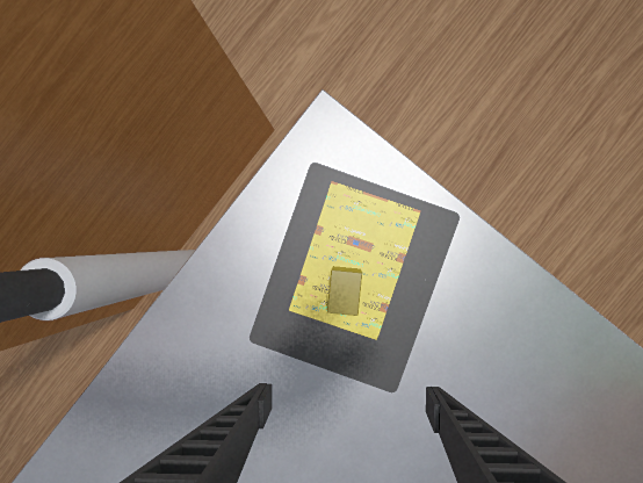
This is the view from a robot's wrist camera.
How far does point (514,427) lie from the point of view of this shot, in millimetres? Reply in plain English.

From the lens, point (514,427) is about 512 mm away.

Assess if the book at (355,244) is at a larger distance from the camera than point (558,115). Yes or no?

No

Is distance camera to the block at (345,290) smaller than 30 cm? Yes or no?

No

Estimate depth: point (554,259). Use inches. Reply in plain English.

From the lens, point (554,259) is about 53.0 in away.

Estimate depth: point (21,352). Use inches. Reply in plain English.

Measured from the camera, point (21,352) is 58.9 in away.

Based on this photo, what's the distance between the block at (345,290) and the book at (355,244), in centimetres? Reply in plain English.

The straight-line distance between the block at (345,290) and the book at (355,244) is 8.3 cm.

